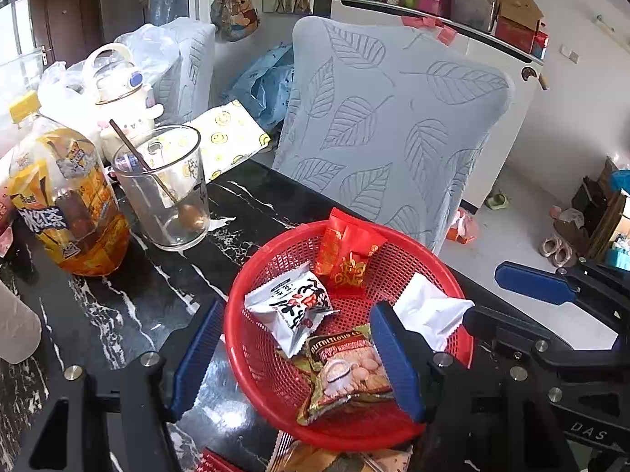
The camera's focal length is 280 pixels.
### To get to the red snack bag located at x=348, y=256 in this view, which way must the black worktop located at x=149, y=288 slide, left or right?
right

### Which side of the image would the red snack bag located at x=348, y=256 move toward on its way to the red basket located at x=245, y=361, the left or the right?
left

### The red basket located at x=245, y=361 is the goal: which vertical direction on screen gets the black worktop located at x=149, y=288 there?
down

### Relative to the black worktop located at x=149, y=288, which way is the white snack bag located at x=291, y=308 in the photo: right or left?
right

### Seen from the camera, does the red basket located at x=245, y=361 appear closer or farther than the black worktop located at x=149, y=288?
closer

